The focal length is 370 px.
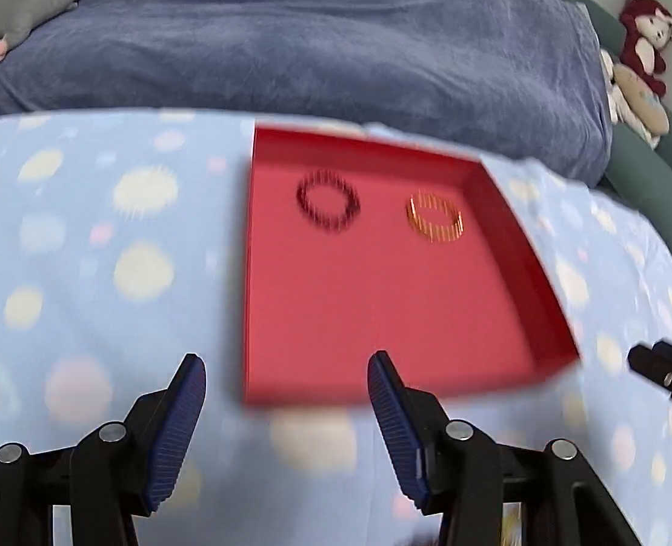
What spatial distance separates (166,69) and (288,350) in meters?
0.716

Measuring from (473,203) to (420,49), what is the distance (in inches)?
29.08

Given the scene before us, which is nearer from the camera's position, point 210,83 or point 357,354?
point 357,354

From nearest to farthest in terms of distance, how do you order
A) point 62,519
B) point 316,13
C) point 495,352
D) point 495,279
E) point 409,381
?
point 62,519 < point 409,381 < point 495,352 < point 495,279 < point 316,13

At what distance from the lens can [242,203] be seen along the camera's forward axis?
31.2 cm

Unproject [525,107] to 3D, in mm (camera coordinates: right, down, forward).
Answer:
(556, -456, 890)

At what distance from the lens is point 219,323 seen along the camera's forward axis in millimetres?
239

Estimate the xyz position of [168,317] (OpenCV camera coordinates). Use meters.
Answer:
(-0.111, 0.030, 0.231)

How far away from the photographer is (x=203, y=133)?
0.367 m

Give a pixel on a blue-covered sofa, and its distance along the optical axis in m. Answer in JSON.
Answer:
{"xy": [283, 19], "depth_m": 0.799}

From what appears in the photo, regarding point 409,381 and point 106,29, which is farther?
point 106,29

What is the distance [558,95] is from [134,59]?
1265 mm

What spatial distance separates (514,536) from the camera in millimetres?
187

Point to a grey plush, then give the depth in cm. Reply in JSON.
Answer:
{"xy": [22, 5], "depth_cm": 49.6}

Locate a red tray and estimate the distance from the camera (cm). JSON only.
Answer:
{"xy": [380, 328], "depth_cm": 26.9}

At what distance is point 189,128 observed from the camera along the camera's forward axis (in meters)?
0.368

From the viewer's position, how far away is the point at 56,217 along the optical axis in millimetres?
253

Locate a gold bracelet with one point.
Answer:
(434, 218)

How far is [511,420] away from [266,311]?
202 millimetres

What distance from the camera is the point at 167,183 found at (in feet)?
1.009

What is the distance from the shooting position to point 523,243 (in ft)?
1.011

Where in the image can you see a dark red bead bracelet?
[328,202]
